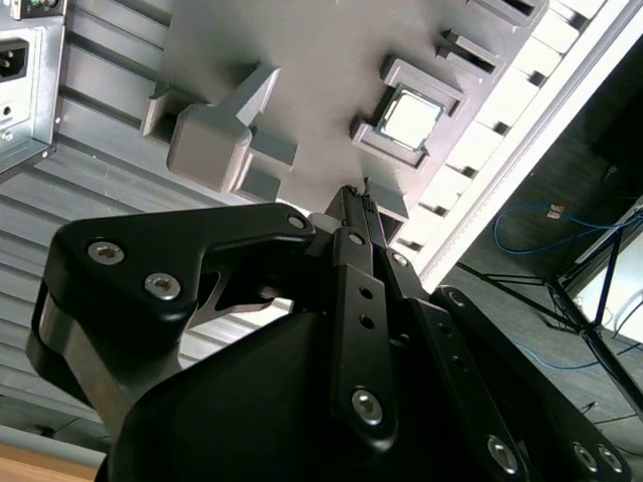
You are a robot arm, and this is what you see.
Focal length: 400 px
Which lies at a shorter distance from the camera: the spot at pixel x=441, y=298 or the spot at pixel x=16, y=148?
(A) the spot at pixel x=441, y=298
(B) the spot at pixel x=16, y=148
A
Is the spot at pixel x=121, y=174 located more distant from the camera compared to the spot at pixel x=576, y=300?
(A) Yes
(B) No
B
Tell me which of the spot at pixel x=554, y=114 and the spot at pixel x=292, y=401 sits nearer to the lens.
(A) the spot at pixel x=292, y=401
(B) the spot at pixel x=554, y=114
A
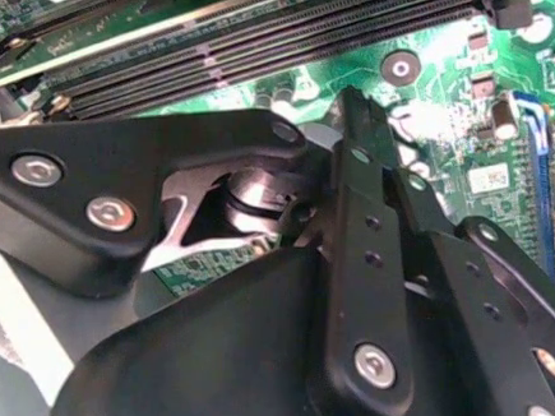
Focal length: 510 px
Which lies at a shorter distance from the camera: the spot at pixel x=308, y=88 or the spot at pixel x=465, y=411?
(A) the spot at pixel x=308, y=88
(B) the spot at pixel x=465, y=411
B
Is the spot at pixel x=419, y=49 located more distant from the camera compared to the spot at pixel x=259, y=374?
(A) No
(B) Yes
B
Tell me which of the spot at pixel x=165, y=285 and the spot at pixel x=407, y=123 sits nearer to the lens.
(A) the spot at pixel x=407, y=123
(B) the spot at pixel x=165, y=285
A
